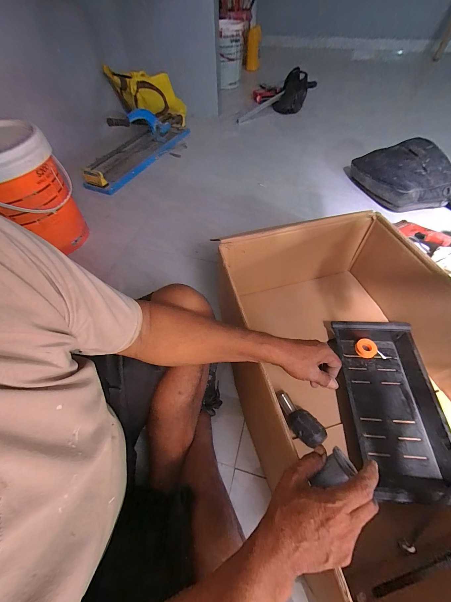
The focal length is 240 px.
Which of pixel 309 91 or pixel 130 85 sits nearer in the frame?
pixel 130 85

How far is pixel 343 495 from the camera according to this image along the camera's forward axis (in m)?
0.280

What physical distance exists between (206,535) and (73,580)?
218 millimetres

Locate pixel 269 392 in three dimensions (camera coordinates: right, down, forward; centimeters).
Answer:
(7.4, 15.6, 41.3)

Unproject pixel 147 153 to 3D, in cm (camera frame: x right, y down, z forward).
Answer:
(-44.1, -83.4, 136.4)

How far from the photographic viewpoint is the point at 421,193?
0.964m

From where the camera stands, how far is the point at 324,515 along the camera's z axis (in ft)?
0.899

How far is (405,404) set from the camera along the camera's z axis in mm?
596

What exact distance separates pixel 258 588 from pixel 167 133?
6.152 ft

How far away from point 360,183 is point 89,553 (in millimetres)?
1349

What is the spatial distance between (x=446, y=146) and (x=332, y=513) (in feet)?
7.476

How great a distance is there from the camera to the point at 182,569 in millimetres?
333

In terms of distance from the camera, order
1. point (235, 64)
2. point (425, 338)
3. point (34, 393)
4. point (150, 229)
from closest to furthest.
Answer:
point (34, 393) → point (425, 338) → point (150, 229) → point (235, 64)

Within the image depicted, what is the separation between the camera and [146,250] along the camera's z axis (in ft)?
3.166

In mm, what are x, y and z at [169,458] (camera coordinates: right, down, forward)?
(-110, 308, 471)

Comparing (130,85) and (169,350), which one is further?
(130,85)

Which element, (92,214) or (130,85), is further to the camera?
(130,85)

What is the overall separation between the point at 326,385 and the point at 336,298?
0.418m

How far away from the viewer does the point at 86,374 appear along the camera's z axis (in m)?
0.289

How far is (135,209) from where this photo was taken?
1.134 metres

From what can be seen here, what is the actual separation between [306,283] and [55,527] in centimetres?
77.2

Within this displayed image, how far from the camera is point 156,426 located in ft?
1.530

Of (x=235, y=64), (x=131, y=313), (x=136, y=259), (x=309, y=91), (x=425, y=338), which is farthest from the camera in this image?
(x=235, y=64)
